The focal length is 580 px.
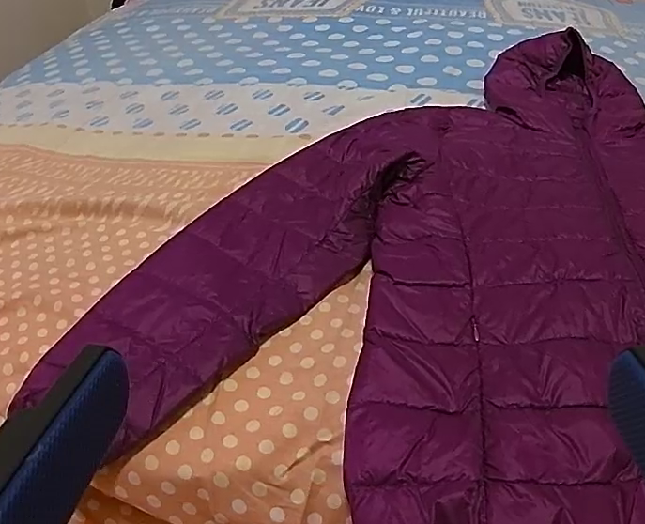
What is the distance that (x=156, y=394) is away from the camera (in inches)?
15.56

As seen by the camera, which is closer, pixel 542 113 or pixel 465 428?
pixel 465 428

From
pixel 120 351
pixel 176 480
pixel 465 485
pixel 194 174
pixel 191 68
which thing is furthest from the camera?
pixel 191 68

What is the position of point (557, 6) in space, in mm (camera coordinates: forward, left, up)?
(1181, -550, 590)

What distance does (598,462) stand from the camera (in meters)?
0.32

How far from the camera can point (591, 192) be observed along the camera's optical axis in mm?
549

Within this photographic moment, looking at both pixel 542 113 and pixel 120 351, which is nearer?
pixel 120 351

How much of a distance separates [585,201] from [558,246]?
0.316 ft

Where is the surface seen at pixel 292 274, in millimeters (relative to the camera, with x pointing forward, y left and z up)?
(497, 26, -11)

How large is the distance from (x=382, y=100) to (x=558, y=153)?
0.847ft

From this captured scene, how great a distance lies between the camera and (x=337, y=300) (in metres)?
0.48

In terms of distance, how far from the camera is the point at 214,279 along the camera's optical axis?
0.49 m

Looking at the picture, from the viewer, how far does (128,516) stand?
1.258 ft

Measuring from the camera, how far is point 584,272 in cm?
44.3

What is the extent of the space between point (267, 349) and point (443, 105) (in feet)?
1.38

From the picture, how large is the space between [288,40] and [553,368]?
81.8 cm

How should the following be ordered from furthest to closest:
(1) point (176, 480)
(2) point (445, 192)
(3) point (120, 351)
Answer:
(2) point (445, 192), (3) point (120, 351), (1) point (176, 480)

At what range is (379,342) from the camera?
41.6 cm

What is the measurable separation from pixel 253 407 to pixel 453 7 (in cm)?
106.0

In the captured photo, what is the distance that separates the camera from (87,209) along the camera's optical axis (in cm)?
58.7

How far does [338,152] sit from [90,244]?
0.28 meters

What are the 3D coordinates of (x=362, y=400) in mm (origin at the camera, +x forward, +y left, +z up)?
(381, -26, -93)

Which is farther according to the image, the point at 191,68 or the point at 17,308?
the point at 191,68
